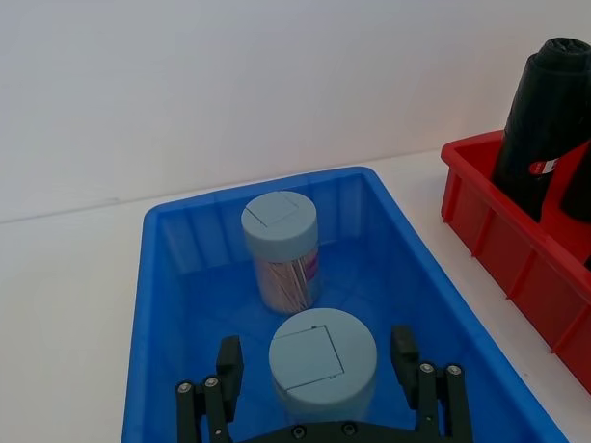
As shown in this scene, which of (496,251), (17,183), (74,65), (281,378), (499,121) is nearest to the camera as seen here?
(281,378)

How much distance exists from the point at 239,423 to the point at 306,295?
3.45 inches

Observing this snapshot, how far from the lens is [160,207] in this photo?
0.274 m

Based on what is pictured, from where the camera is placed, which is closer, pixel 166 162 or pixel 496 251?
pixel 496 251

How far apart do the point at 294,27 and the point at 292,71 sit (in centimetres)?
3.9

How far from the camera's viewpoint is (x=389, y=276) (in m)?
0.276

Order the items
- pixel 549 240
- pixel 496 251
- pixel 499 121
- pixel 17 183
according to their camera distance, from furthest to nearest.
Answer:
1. pixel 499 121
2. pixel 17 183
3. pixel 496 251
4. pixel 549 240

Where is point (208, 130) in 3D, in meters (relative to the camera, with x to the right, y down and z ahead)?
(-0.086, -0.090, 0.375)

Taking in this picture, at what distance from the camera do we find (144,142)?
0.368 meters

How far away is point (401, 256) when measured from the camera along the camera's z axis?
0.248m

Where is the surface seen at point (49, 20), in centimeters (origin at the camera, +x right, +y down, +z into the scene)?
(-18.8, -15.3, 28.9)

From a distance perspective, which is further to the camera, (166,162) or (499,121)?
(499,121)

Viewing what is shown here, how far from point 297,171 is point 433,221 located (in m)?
0.158

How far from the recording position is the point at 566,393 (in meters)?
0.231

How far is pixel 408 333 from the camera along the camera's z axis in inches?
6.70

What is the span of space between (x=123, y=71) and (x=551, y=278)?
1.182ft

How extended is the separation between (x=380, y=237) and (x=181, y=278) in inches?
6.18

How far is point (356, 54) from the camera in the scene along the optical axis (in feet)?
1.173

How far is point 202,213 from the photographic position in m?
0.284

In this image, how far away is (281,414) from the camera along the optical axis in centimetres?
22.8

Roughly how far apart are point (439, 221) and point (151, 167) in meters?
0.289

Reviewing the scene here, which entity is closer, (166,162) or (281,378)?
(281,378)

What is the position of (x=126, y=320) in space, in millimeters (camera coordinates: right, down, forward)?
(-131, 77, 295)
